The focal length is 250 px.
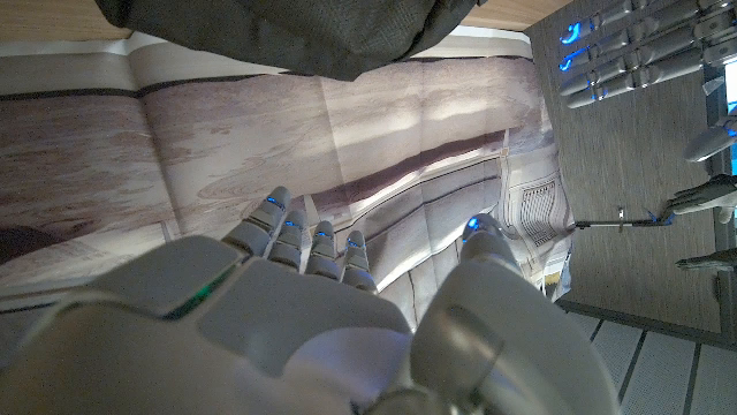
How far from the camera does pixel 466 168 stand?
670 mm

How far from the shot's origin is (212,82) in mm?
328

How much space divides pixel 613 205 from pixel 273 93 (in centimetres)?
203.3

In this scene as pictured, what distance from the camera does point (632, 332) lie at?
63.19 inches

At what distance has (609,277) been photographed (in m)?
1.665

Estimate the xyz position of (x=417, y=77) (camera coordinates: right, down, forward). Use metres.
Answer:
(0.105, -0.244, 0.497)

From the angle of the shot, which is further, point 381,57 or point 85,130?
point 85,130

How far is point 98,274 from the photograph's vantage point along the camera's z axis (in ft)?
0.885

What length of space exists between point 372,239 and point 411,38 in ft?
1.084

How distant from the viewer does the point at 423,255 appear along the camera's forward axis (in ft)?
2.020

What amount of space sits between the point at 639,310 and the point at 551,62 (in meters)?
1.532

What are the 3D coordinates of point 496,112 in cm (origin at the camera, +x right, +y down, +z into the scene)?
(35.3, -24.7, 67.6)

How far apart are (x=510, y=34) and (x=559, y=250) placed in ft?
2.105

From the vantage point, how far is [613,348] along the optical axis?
5.069 feet

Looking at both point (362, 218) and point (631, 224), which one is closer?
point (362, 218)

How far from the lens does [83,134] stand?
272mm

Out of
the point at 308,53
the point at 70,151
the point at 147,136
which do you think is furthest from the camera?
the point at 147,136

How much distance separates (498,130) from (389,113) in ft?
1.293

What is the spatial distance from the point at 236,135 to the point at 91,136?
0.469 ft

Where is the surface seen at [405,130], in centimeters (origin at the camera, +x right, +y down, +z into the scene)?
(8.4, -15.0, 50.1)

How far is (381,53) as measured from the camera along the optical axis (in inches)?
8.55

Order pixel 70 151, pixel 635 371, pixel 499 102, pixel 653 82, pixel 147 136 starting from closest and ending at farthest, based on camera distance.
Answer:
pixel 653 82 → pixel 70 151 → pixel 147 136 → pixel 499 102 → pixel 635 371

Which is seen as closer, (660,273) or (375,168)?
(375,168)
